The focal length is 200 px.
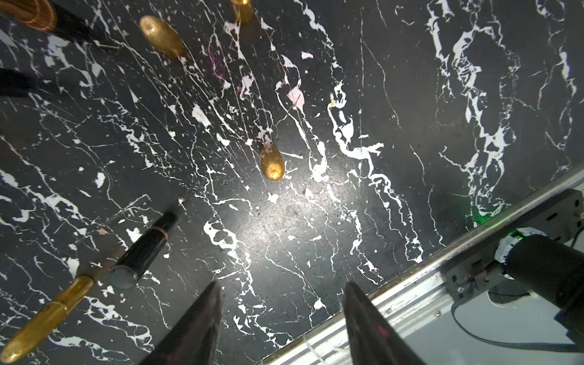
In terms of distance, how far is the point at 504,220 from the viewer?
0.864 ft

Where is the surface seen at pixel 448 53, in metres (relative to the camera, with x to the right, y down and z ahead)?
(0.162, -0.116, 0.202)

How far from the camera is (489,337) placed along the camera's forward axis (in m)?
0.325

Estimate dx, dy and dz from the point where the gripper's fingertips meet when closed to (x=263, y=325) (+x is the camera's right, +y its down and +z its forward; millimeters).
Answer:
(-28, 131, 173)

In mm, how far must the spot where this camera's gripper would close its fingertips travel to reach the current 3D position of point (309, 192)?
137

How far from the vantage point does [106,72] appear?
6.80 inches

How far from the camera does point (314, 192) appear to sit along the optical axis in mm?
225

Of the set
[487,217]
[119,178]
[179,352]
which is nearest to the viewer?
[179,352]

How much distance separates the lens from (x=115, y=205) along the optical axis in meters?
0.203

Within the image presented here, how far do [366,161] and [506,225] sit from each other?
21.5cm

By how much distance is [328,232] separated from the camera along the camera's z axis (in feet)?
0.792

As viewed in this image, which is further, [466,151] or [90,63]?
[466,151]

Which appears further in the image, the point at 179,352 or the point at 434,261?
the point at 434,261

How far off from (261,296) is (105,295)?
0.174 meters

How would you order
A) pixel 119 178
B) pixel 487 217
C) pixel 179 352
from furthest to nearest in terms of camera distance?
1. pixel 487 217
2. pixel 119 178
3. pixel 179 352

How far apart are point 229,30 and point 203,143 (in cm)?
9.5

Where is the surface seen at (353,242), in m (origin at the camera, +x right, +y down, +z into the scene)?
(0.084, 0.074, 0.250)

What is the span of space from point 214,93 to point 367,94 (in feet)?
0.485

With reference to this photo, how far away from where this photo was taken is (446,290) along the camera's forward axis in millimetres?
289

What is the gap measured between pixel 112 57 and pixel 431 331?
497mm

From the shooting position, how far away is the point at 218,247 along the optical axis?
0.229 meters

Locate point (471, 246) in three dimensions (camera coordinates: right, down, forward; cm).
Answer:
(24.5, 8.5, 26.8)

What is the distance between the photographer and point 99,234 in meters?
0.209

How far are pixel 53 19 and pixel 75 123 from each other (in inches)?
2.97

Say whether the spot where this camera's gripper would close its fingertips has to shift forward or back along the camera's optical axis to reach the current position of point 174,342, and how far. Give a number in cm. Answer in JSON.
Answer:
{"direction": "back", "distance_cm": 3.9}

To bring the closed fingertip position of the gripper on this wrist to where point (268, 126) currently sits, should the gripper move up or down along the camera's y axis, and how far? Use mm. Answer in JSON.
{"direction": "up", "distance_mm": 98}

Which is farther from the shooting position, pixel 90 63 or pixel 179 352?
pixel 90 63
